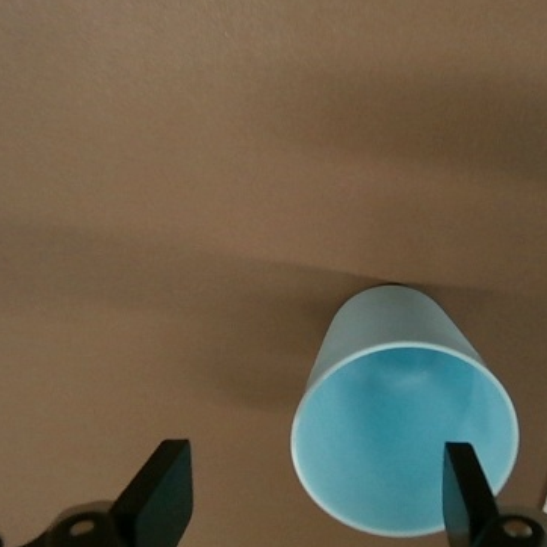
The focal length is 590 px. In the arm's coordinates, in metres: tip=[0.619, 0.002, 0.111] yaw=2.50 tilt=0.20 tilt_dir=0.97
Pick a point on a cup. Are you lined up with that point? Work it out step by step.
Cup: pixel (399, 387)
Spot straight below the gripper: (327, 331)
Error right in the image ≈ 0.034 m
Error up in the image ≈ -0.028 m
Image right, in the arm's axes = (cos(yaw), sin(yaw)) = (cos(2.50), sin(2.50)) = (-0.801, 0.598)
Image up, in the arm's axes = (-sin(yaw), cos(yaw)) = (-0.598, -0.801)
Move = error right × image right + error up × image up = 0.034 × (-0.801, 0.598) + (-0.028) × (-0.598, -0.801) = (-0.010, 0.043) m
Target = tip + move = (0.619, 0.002) + (-0.010, 0.043) = (0.609, 0.045) m
Length of the move = √((-0.010)² + 0.043²) = 0.044 m
Lined up (within 0.02 m)? 0.044 ≥ 0.02, so no
